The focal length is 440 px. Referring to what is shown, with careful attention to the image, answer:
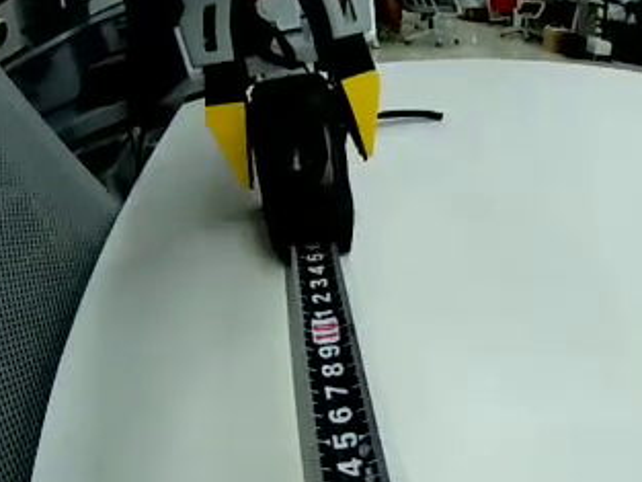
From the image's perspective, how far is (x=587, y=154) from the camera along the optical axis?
30.3cm

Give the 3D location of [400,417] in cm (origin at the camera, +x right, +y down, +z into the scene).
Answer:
(2.9, 6.4, 14.6)

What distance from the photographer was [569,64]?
564 millimetres

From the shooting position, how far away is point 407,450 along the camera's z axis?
0.135 m

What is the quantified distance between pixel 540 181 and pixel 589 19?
502.7cm

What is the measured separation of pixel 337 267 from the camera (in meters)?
0.205

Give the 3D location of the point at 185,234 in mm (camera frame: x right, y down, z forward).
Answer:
(-87, -7, 272)

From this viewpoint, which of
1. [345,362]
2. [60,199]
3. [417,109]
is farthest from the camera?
[417,109]

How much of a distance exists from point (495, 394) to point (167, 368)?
142mm

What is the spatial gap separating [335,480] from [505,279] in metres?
0.130

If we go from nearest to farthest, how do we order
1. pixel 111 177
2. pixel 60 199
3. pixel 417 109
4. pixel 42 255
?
1. pixel 42 255
2. pixel 60 199
3. pixel 417 109
4. pixel 111 177

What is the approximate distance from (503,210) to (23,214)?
0.309m

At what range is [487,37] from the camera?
4.225 meters

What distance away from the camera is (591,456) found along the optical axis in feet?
0.386

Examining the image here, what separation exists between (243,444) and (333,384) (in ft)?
0.135

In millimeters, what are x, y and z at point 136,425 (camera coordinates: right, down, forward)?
(-81, 73, 160)

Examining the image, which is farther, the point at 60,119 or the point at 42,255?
the point at 60,119

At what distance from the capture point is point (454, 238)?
228 mm

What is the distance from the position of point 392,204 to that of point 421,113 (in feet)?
0.487

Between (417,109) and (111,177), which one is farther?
(111,177)

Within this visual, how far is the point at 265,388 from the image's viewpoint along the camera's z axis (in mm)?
167

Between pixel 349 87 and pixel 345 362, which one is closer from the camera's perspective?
pixel 345 362

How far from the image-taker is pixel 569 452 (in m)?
0.121
